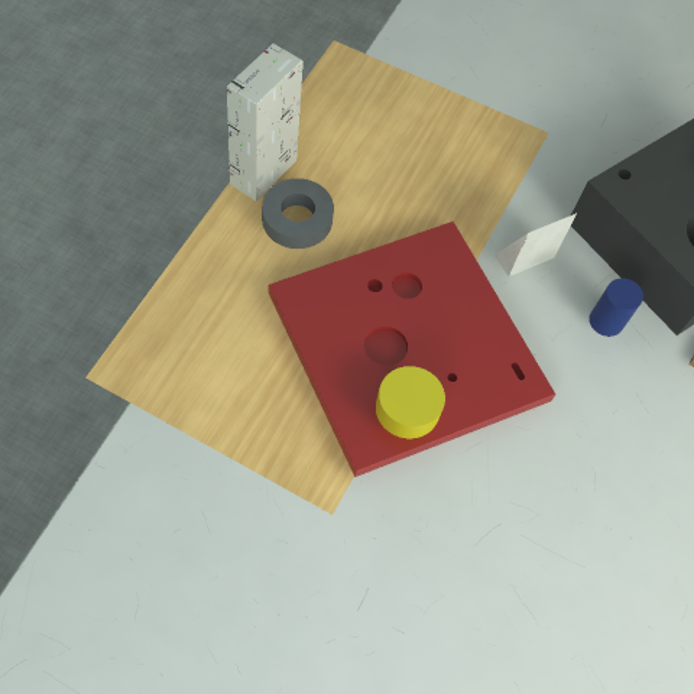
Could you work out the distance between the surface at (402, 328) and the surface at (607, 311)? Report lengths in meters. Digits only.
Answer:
0.175
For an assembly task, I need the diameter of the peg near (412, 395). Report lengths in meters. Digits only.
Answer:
0.054
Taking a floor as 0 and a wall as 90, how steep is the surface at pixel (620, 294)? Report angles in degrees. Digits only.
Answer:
0
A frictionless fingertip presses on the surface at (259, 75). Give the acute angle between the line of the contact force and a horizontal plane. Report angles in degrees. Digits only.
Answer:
90
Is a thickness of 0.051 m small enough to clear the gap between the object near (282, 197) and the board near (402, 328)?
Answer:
no
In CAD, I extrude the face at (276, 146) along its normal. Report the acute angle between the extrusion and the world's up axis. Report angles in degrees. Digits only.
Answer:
90
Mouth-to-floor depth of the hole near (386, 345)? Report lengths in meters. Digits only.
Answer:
0.006
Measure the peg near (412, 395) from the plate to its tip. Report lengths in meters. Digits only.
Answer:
0.026
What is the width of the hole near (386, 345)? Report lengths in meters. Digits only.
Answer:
0.038
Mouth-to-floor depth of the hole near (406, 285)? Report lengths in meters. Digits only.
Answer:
0.007
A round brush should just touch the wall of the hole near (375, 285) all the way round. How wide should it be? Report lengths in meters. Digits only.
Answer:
0.014
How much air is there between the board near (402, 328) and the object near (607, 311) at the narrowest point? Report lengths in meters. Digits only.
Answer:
0.070
